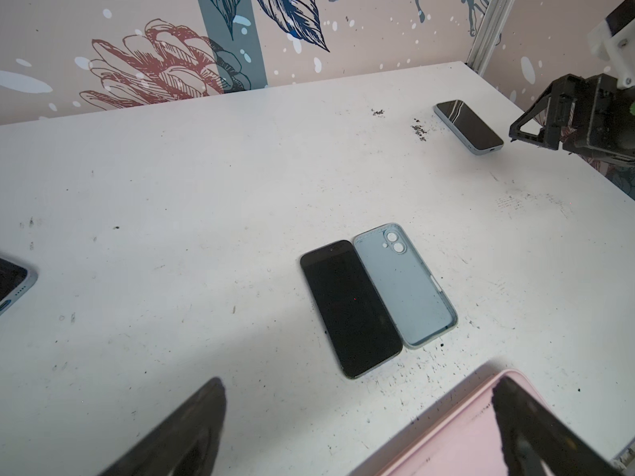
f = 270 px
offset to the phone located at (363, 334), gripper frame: 0.9 cm right / 13.7 cm down / 16.0 cm forward
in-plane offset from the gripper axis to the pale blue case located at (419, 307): 7.8 cm right / 13.2 cm down
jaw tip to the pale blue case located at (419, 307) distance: 24.9 cm
